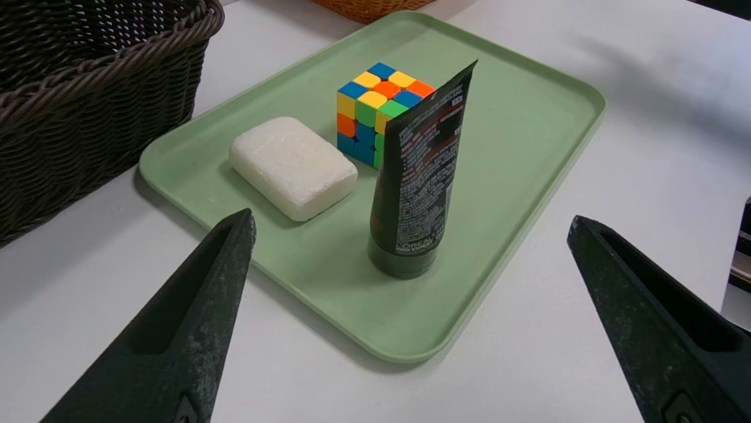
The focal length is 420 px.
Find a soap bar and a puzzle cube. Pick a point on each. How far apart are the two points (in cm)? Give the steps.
Soap bar: at (292, 167), depth ≈ 30.0 cm
Puzzle cube: at (376, 108), depth ≈ 30.4 cm
Offset in the image plane ≈ 7.4 cm
Depth offset = 30.4 - 30.0 = 0.4 cm
Total distance = √(offset in the image plane² + depth offset²) = √(7.4² + 0.4²) = 7.4 cm
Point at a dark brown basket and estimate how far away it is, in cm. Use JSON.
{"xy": [58, 125], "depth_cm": 23.9}
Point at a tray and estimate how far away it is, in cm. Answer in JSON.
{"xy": [538, 131], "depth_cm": 40.0}
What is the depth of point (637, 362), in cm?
9.2
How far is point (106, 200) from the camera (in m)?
0.303
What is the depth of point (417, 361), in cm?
24.2
